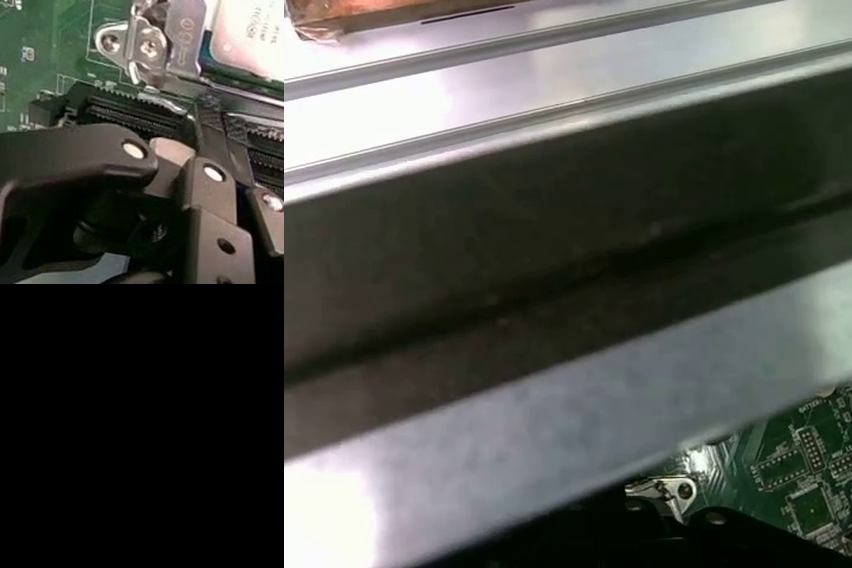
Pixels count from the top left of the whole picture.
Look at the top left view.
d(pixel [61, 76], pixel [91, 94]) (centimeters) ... 1.2
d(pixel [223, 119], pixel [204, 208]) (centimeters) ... 5.2
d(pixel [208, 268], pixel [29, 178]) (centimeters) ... 3.2
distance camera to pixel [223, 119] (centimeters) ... 14.8
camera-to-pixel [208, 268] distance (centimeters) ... 8.3
